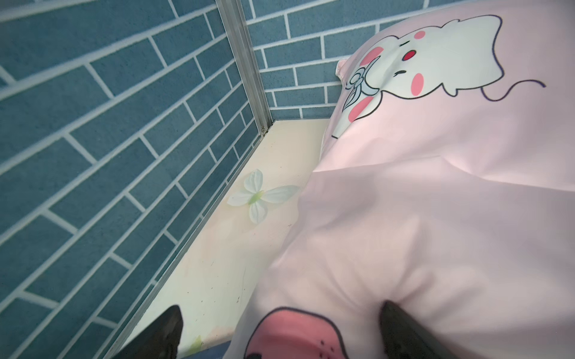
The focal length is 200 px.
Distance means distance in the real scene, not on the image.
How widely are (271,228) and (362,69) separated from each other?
21.5cm

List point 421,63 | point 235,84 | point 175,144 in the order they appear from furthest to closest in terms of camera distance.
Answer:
point 235,84, point 175,144, point 421,63

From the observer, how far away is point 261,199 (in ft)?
1.075

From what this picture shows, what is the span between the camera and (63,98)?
0.703 feet

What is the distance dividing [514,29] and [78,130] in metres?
0.408

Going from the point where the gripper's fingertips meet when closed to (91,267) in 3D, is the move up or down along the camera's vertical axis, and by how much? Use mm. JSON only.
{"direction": "down", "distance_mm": 46}

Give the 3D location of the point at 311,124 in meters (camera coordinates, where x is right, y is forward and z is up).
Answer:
(0.062, 0.448, 0.127)

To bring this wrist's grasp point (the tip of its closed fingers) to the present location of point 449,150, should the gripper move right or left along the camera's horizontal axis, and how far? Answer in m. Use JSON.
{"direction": "right", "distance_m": 0.100}

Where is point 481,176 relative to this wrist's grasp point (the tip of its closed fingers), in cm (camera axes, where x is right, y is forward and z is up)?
(10.7, 1.3, 5.5)

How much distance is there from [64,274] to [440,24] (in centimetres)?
45.9

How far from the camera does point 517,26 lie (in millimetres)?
147

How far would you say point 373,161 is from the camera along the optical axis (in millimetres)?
147

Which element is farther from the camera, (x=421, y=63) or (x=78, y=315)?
(x=78, y=315)

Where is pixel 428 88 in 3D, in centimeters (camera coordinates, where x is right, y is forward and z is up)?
(10.5, 14.6, 6.6)

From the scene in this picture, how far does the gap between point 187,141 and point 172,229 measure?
14.6 cm

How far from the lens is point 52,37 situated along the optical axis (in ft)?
0.667

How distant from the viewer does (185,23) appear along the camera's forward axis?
331mm

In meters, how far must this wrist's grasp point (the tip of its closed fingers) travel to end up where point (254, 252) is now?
0.184

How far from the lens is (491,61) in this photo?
0.445 feet

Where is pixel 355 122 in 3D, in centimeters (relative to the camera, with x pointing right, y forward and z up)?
(5.9, 16.7, 4.9)

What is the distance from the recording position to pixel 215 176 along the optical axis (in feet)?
1.378

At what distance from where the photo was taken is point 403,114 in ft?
0.485

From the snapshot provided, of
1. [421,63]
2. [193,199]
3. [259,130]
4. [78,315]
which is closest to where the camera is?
[421,63]

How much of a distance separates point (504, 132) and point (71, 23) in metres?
0.388

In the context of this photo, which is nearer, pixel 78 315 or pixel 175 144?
pixel 78 315

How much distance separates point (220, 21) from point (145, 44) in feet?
0.583

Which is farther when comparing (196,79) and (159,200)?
(196,79)
